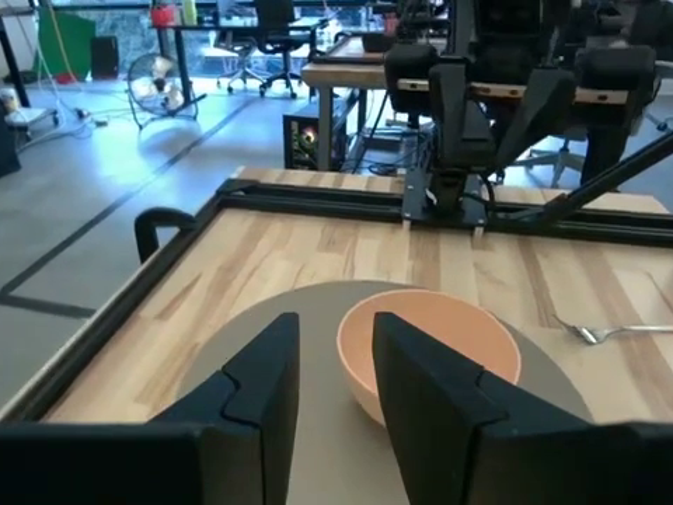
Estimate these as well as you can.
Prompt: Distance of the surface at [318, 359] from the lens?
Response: 18.4 in.

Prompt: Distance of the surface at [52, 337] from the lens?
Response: 62.4 in.

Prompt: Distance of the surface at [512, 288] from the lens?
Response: 23.1 in.

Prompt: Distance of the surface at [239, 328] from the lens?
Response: 19.8 in.

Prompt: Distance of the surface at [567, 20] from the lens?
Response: 14.6 in.

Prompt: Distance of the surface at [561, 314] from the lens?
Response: 21.4 in.

